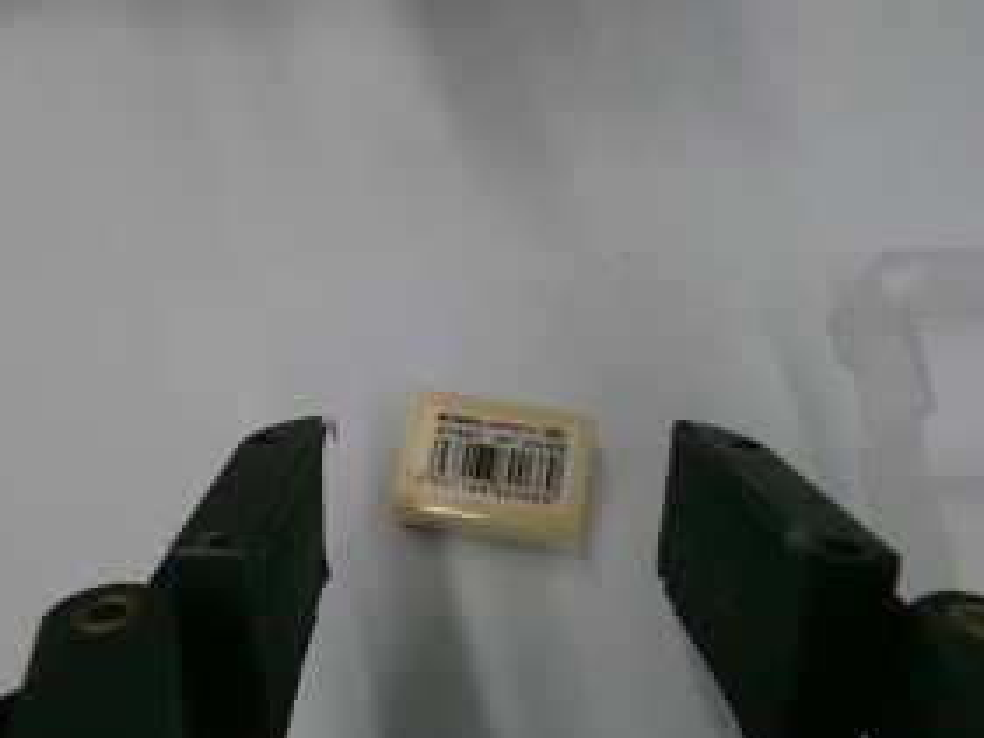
Tell me if the small cream eraser @ <495, 456> is wider than 50 mm. Return a boolean.
false
how long the small cream eraser @ <495, 456> in real life
Answer in millimetres.
32 mm
Looking at this photo, what's the depth of the small cream eraser @ <495, 456> (millimetres)?
131 mm
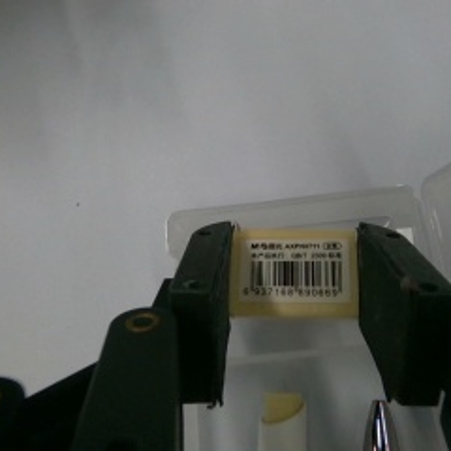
Tell me if the small eraser @ <294, 277> is wider than 30 mm. Return a boolean.
false
how long the small eraser @ <294, 277> in real life
Answer in millimetres.
26 mm
Looking at this photo, what's the depth of the small eraser @ <294, 277> (millimetres)?
85 mm
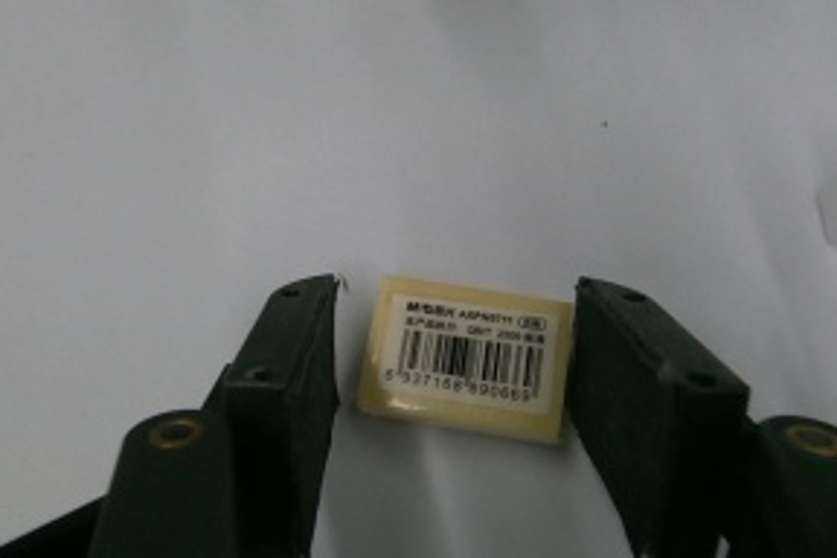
Looking at this photo, what's the depth of the small cream eraser @ <466, 344> (millimetres)?
102 mm
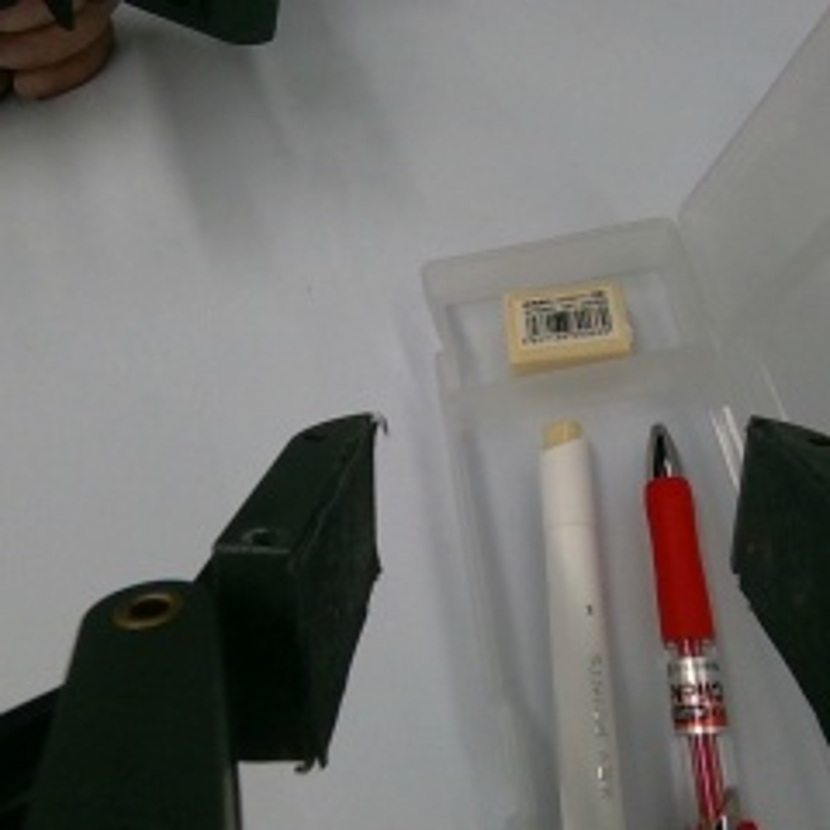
Looking at this photo, what's the depth of the red pen @ <686, 613> (millimetres)?
168 mm
